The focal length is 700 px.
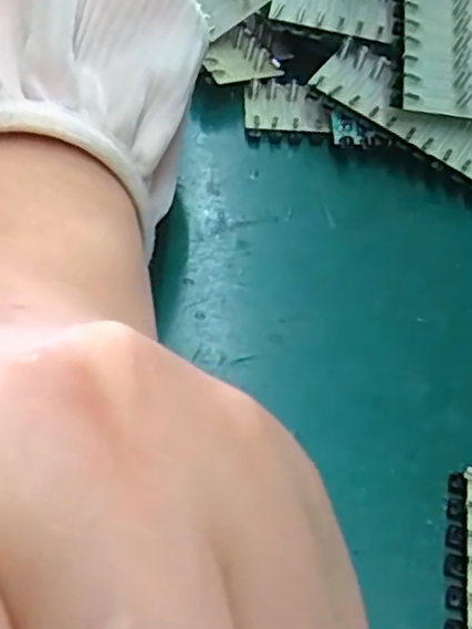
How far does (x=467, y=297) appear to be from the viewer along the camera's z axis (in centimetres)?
24.2

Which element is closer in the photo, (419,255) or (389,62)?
(419,255)

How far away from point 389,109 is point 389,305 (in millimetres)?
80

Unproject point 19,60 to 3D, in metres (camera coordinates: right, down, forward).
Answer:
(-0.051, -0.060, 0.163)

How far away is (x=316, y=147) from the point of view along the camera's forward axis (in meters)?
0.285

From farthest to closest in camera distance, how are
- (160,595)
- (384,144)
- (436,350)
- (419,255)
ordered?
(384,144) > (419,255) > (436,350) > (160,595)

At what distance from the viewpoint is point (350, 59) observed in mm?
284

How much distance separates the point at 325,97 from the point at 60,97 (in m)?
0.144

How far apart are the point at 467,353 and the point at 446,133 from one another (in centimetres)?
9.3

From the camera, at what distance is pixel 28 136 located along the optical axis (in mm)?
157

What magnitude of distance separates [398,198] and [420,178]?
0.013m

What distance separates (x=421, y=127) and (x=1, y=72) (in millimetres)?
168

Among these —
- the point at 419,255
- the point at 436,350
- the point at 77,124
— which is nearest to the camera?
the point at 77,124

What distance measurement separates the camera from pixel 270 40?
0.303m

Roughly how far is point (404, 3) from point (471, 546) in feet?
0.667

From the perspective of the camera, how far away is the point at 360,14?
28.5 cm

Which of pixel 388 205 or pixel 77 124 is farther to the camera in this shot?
pixel 388 205

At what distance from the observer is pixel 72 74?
0.548ft

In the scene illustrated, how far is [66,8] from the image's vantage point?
172 mm

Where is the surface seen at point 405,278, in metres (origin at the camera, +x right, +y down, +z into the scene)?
(0.058, -0.013, 0.246)

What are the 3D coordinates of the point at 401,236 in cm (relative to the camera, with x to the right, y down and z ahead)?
(6.0, -2.8, 25.9)

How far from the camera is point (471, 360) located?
226 millimetres

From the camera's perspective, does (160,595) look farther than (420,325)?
No
